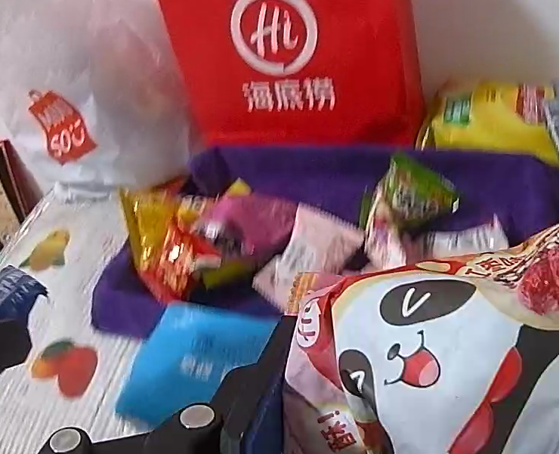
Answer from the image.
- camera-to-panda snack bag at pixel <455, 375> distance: 65 mm
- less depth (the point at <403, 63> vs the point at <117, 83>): the point at <403, 63>
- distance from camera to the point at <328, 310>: 88 mm
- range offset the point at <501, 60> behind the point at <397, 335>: 367 mm
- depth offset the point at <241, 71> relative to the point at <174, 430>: 350 mm
